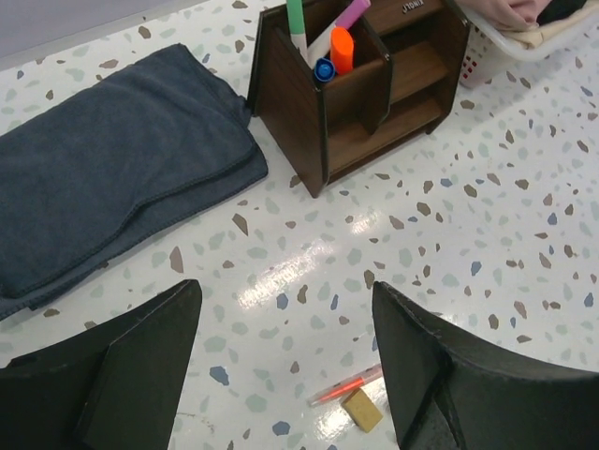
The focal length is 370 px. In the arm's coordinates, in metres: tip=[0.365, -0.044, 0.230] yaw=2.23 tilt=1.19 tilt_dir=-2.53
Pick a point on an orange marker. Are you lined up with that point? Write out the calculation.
Orange marker: pixel (342, 42)
Spot straight below the gripper: (263, 330)
Error right in the image ≈ 0.048 m
Error up in the image ≈ 0.212 m
Image right, in the arm's axes = (cos(yaw), sin(yaw)) = (cos(2.23), sin(2.23)) = (-0.612, 0.790)
Image up, in the arm's axes = (-sin(yaw), cos(yaw)) = (-0.790, -0.612)
Move = error right × image right + error up × image up = 0.048 × (-0.612, 0.790) + 0.212 × (-0.790, -0.612) = (-0.197, -0.092) m
Target = tip + move = (0.365, -0.044) + (-0.197, -0.092) = (0.168, -0.136) m
Length of the move = √((-0.197)² + (-0.092)²) = 0.217 m
Lined up (within 0.02 m)? 0.217 ≥ 0.02, so no
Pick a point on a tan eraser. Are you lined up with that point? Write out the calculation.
Tan eraser: pixel (365, 412)
Spot straight below the gripper: (263, 330)
Error right in the image ≈ 0.096 m
Error up in the image ≈ -0.073 m
Image right, in the arm's axes = (cos(yaw), sin(yaw)) = (cos(2.23), sin(2.23)) = (-0.612, 0.790)
Image up, in the arm's axes = (-sin(yaw), cos(yaw)) = (-0.790, -0.612)
Move = error right × image right + error up × image up = 0.096 × (-0.612, 0.790) + (-0.073) × (-0.790, -0.612) = (-0.001, 0.121) m
Target = tip + move = (0.365, -0.044) + (-0.001, 0.121) = (0.364, 0.077) m
Length of the move = √((-0.001)² + 0.121²) = 0.121 m
Lined up (within 0.02 m)? 0.121 ≥ 0.02, so no
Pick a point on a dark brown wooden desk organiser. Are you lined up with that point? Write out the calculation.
Dark brown wooden desk organiser: pixel (425, 55)
Spot straight below the gripper: (263, 330)
Error right in the image ≈ 0.157 m
Error up in the image ≈ 0.277 m
Image right, in the arm's axes = (cos(yaw), sin(yaw)) = (cos(2.23), sin(2.23)) = (-0.612, 0.790)
Image up, in the arm's axes = (-sin(yaw), cos(yaw)) = (-0.790, -0.612)
Move = error right × image right + error up × image up = 0.157 × (-0.612, 0.790) + 0.277 × (-0.790, -0.612) = (-0.315, -0.045) m
Target = tip + move = (0.365, -0.044) + (-0.315, -0.045) = (0.050, -0.089) m
Length of the move = √((-0.315)² + (-0.045)²) = 0.318 m
Lined up (within 0.02 m)? 0.318 ≥ 0.02, so no
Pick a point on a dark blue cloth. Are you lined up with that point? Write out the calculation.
Dark blue cloth: pixel (151, 145)
Spot straight below the gripper: (263, 330)
Error right in the image ≈ -0.125 m
Error up in the image ≈ 0.183 m
Image right, in the arm's axes = (cos(yaw), sin(yaw)) = (cos(2.23), sin(2.23)) = (-0.612, 0.790)
Image up, in the arm's axes = (-sin(yaw), cos(yaw)) = (-0.790, -0.612)
Move = error right × image right + error up × image up = -0.125 × (-0.612, 0.790) + 0.183 × (-0.790, -0.612) = (-0.068, -0.211) m
Target = tip + move = (0.365, -0.044) + (-0.068, -0.211) = (0.297, -0.255) m
Length of the move = √((-0.068)² + (-0.211)²) = 0.222 m
Lined up (within 0.02 m)? 0.222 ≥ 0.02, so no
